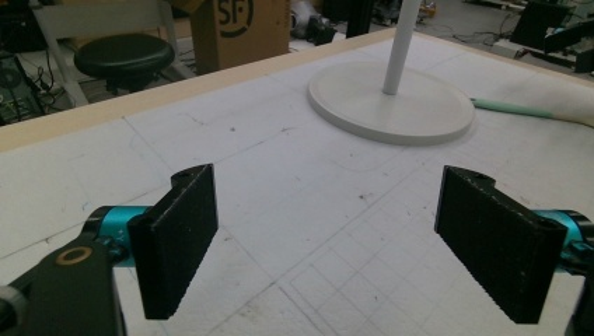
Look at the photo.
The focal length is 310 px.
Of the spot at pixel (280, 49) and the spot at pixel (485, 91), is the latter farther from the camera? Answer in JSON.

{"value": false}

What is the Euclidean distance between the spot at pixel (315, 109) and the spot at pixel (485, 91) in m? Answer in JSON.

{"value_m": 0.283}

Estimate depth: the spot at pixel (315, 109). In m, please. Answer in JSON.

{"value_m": 0.368}

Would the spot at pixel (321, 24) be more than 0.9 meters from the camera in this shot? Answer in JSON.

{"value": true}

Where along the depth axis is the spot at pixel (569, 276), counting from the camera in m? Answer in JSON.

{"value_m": 0.211}

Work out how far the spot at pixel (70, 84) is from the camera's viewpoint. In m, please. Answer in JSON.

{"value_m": 1.523}

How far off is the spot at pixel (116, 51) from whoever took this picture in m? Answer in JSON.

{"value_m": 1.007}

